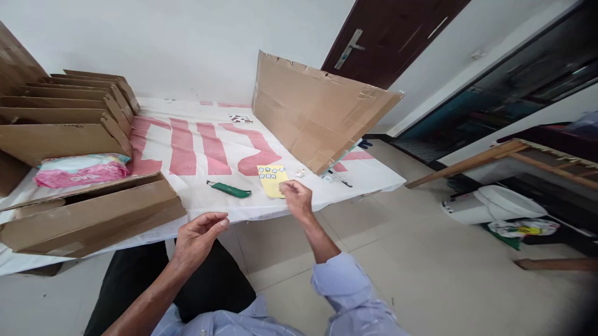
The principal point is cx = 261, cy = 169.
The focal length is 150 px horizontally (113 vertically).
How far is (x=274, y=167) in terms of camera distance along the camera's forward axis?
0.637 meters

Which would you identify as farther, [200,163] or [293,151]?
[293,151]

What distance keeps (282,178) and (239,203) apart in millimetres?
226

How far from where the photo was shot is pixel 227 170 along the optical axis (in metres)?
0.573

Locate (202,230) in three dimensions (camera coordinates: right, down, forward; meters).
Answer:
(-0.121, 0.166, 0.301)

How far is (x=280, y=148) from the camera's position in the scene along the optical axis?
761mm

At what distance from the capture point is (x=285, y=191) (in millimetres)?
368

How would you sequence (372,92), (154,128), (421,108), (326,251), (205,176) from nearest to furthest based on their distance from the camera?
(326,251) < (372,92) < (205,176) < (154,128) < (421,108)

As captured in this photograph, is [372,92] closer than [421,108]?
Yes

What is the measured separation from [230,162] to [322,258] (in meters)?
0.492

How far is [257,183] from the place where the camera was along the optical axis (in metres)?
0.545

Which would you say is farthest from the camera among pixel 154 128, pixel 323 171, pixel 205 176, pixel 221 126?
pixel 221 126

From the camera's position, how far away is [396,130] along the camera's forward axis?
7.235 feet

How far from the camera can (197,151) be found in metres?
0.628

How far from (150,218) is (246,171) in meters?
0.351

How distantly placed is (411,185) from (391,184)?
123.9cm

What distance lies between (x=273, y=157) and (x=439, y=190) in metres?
2.166

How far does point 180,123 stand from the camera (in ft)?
2.542

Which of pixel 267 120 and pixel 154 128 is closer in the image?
pixel 154 128

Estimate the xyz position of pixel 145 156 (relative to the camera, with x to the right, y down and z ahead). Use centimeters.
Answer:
(-44.2, -6.5, 56.1)

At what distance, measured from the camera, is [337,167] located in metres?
0.729

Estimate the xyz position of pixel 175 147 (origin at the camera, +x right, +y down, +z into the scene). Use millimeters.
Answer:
(-369, -119, 628)

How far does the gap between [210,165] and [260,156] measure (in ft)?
0.743
